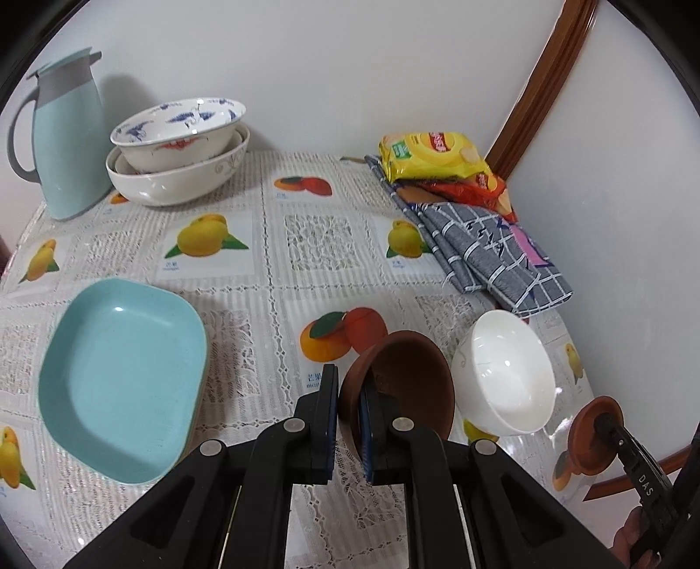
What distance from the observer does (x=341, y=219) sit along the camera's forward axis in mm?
327

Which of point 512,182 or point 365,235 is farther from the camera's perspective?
point 512,182

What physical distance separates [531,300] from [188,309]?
0.42 m

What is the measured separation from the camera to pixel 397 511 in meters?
0.16

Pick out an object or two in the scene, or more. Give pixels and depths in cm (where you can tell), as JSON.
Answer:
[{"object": "light blue jug", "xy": [65, 140]}, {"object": "folded grey checked cloth", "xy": [489, 254], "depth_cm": 28.7}, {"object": "white bowl", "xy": [502, 376], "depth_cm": 25.6}, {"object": "fruit-print tablecloth", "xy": [315, 244], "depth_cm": 29.0}, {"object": "small brown bowl", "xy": [411, 376], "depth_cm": 13.6}]

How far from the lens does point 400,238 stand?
0.34m

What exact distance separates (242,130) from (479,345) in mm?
389

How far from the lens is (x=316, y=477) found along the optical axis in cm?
6.4

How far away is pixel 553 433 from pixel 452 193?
1.346 feet

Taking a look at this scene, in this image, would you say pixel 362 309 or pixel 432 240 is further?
pixel 432 240

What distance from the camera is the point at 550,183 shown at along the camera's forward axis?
0.44 m

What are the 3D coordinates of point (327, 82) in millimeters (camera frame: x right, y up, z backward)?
(-29, 366, -329)

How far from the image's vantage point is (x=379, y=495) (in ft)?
0.55

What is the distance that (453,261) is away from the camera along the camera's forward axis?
1.022 ft

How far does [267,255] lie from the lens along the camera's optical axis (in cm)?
26.2

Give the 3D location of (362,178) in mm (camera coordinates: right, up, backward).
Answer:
(27, 209, -412)

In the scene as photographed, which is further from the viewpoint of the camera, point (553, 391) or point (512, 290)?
point (512, 290)

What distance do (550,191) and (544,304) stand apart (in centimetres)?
32.6
